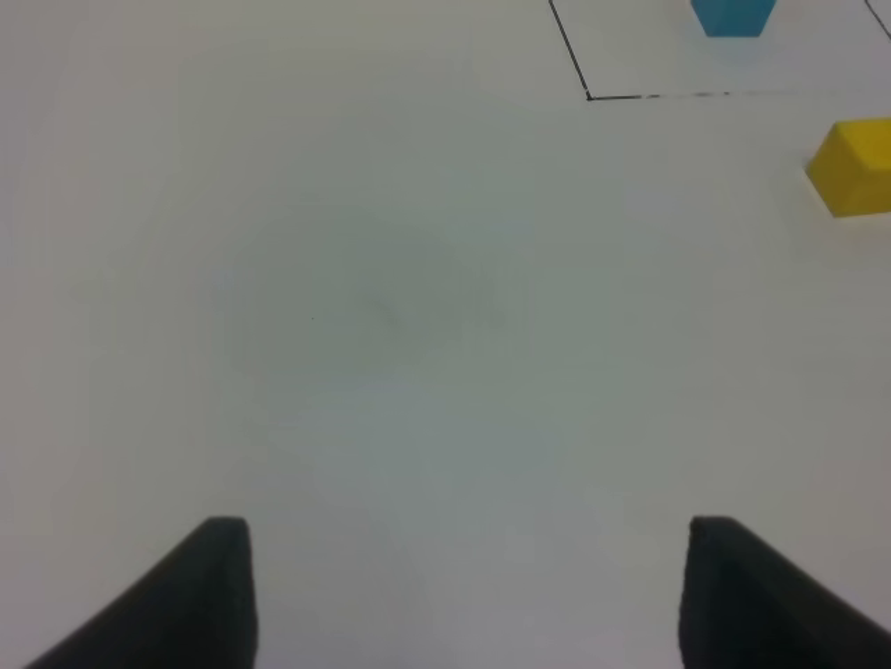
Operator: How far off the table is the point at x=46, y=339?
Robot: 0.000 meters
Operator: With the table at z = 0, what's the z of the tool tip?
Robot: 0.216 meters
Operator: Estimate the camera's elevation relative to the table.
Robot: 0.333 meters
